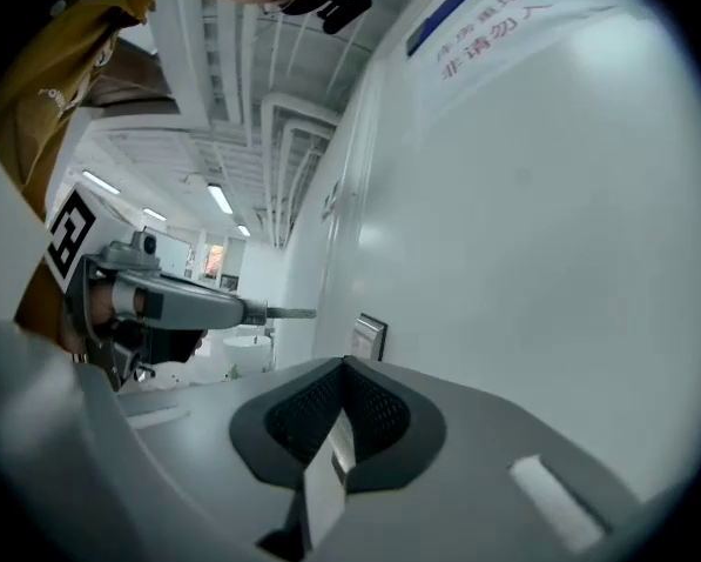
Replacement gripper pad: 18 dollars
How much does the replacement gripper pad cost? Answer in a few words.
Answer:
18 dollars
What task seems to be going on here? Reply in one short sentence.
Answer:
A person seems to be using hand-held grippers near a large white panel or door, but the exact task isn't clear.
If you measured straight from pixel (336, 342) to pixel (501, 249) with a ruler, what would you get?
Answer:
Estimated: 337 mm.
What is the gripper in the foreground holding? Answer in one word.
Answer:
Nothing
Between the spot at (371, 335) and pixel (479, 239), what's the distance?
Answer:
Best guess: 174 mm.
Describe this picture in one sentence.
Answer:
A wide-angle view from a gripper shows a smooth white surface with red Chinese writing on it, a person holding another gripper device with a black-and-white marker, and a white room with ceiling lights and pipes.
